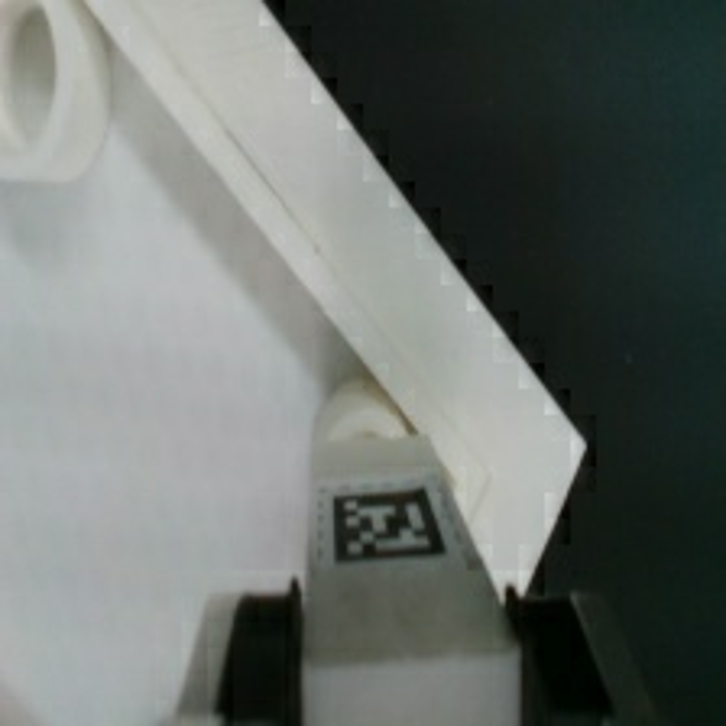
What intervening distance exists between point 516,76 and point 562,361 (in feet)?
0.181

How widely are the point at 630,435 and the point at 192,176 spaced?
15.3cm

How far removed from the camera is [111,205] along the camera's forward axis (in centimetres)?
15.7

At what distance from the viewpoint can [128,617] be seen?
0.170 m

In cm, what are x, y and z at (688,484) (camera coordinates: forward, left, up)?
(18.0, -11.2, -2.5)

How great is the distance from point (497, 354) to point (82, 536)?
0.135m

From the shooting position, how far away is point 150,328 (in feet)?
0.529

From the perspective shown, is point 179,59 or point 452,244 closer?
point 179,59

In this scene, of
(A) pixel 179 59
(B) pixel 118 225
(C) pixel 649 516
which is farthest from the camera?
(C) pixel 649 516

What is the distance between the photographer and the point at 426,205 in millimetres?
166

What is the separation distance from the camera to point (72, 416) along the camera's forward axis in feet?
0.534

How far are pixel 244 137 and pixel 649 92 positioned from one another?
5.08 inches

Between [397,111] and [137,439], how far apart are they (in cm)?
10.2

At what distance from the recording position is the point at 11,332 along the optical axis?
0.524 feet

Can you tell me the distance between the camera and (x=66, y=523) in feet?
0.544

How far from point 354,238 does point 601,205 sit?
87 millimetres

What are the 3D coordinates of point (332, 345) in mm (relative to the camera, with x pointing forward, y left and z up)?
(165, 12, 2)

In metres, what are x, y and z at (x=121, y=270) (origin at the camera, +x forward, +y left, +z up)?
(0.159, 0.077, 0.015)

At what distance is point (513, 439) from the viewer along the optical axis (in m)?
0.145

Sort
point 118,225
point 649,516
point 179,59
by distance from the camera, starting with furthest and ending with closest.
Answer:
point 649,516, point 118,225, point 179,59

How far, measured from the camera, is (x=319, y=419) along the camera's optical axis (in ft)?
0.537

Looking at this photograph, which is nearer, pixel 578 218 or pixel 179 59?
pixel 179 59

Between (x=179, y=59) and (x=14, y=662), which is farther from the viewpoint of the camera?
(x=14, y=662)
